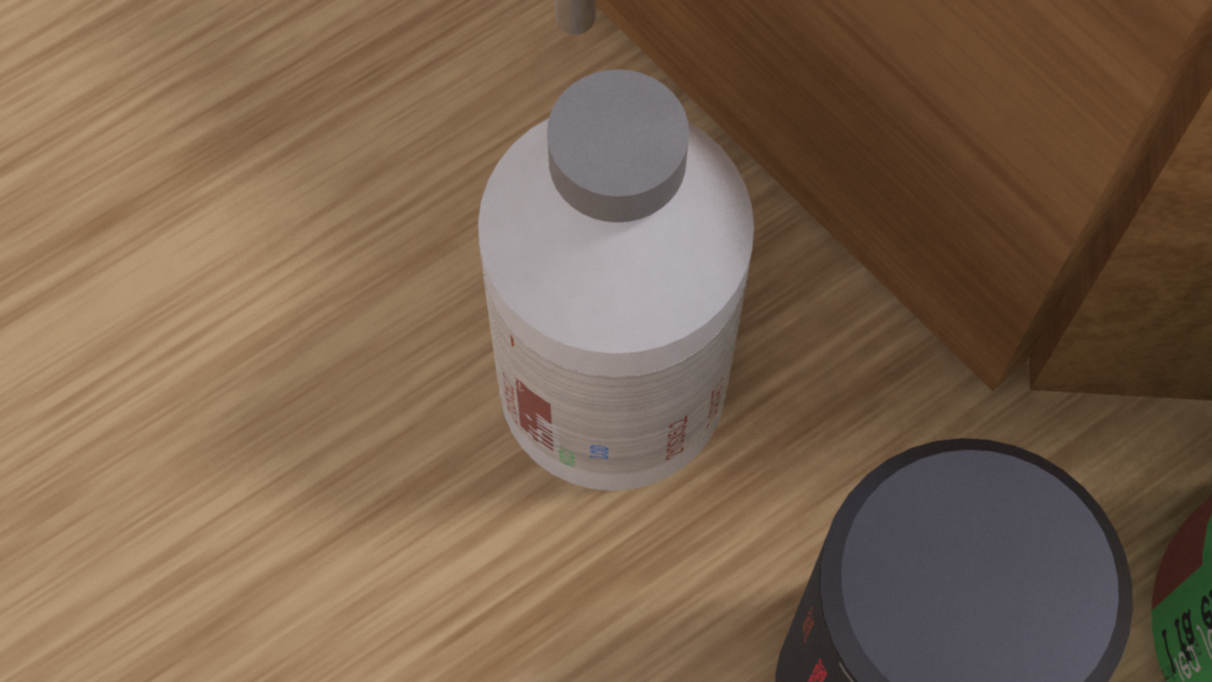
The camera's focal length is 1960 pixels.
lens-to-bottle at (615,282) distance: 43.4 centimetres
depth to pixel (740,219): 45.2 centimetres
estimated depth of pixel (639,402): 47.8 centimetres
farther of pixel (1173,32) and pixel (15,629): Pixel (15,629)
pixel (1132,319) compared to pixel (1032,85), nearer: Pixel (1032,85)
